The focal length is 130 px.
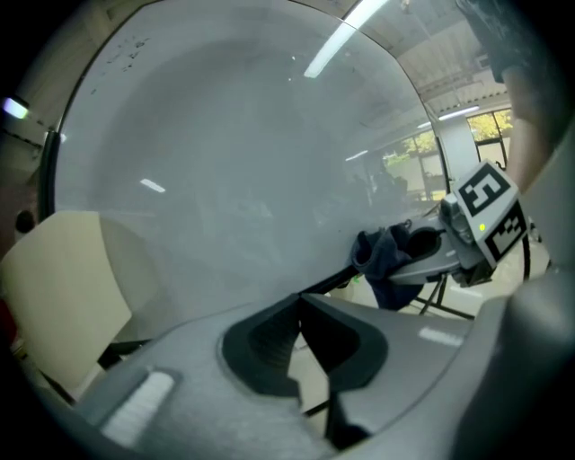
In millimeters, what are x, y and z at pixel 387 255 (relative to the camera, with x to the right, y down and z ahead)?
(123, 34, 153)

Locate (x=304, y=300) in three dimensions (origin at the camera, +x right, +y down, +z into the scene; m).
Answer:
(0.009, 0.056, 0.099)

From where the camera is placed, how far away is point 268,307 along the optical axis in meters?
0.087

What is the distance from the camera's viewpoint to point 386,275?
0.162 meters

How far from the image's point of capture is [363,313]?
0.068 meters

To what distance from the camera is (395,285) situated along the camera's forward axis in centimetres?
16.0

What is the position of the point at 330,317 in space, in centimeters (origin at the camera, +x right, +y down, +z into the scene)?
(2.3, 5.4, 7.3)

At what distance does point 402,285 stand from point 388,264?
0.044 m

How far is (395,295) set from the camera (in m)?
0.162

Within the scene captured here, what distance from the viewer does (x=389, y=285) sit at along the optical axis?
0.541 ft

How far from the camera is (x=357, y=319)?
0.062 metres

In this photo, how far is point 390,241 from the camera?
152mm

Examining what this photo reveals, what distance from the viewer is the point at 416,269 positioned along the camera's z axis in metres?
0.137
